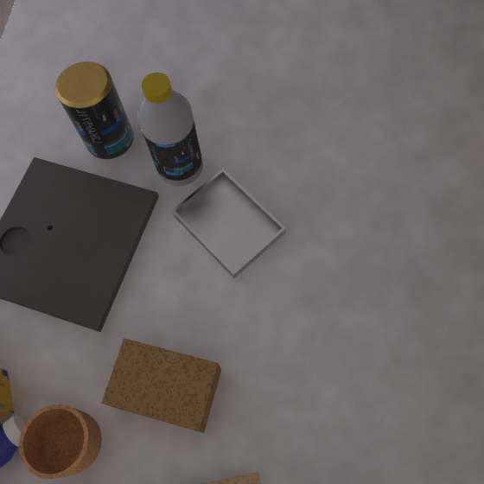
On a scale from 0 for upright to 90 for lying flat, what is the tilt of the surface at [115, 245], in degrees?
Roughly 90°
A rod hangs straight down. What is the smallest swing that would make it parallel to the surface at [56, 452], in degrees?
Roughly 90°
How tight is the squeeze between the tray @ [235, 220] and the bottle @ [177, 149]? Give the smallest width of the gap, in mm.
Roughly 19mm
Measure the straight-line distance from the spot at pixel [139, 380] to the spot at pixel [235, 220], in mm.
Roughly 228mm
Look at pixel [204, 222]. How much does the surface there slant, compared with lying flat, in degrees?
Roughly 0°
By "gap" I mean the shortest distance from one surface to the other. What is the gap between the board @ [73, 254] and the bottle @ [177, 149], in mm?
Roughly 21mm
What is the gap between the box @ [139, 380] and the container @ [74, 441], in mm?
Roughly 21mm
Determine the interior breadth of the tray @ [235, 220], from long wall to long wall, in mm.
Roughly 80mm
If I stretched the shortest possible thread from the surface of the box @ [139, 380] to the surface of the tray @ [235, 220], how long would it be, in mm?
Roughly 109mm
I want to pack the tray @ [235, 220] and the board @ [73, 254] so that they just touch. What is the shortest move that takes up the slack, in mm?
Roughly 27mm
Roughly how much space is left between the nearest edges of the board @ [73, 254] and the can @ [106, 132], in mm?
Roughly 27mm
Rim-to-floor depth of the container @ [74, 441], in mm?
Roughly 49mm
